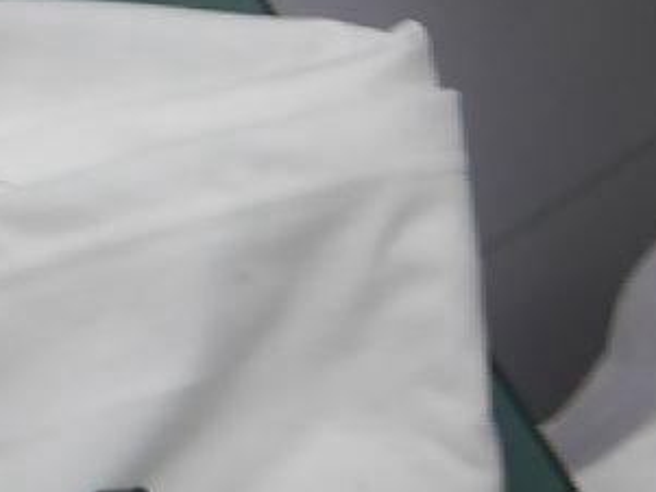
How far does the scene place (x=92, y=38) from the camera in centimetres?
28.6

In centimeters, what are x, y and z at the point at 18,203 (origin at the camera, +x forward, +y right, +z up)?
(29.2, -8.3, 1.1)

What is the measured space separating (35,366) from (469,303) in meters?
0.119

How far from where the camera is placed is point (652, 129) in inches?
41.56

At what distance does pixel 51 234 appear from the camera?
295 millimetres

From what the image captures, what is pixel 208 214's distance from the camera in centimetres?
28.7

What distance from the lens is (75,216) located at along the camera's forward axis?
0.973 ft

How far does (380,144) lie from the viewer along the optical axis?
29.0cm

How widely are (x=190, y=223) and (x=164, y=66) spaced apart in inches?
1.65

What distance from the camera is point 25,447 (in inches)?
11.56

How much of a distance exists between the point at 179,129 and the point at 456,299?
0.088 m

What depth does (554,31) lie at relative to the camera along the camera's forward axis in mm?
1056

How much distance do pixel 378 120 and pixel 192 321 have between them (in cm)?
7.3

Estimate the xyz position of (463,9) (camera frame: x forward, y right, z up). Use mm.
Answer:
(1052, 131, 229)

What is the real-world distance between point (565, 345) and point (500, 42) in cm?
30.0

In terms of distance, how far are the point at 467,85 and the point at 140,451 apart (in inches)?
31.99

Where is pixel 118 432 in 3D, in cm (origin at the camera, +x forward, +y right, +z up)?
(28.4, -5.5, -4.9)

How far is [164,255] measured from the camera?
11.33 inches
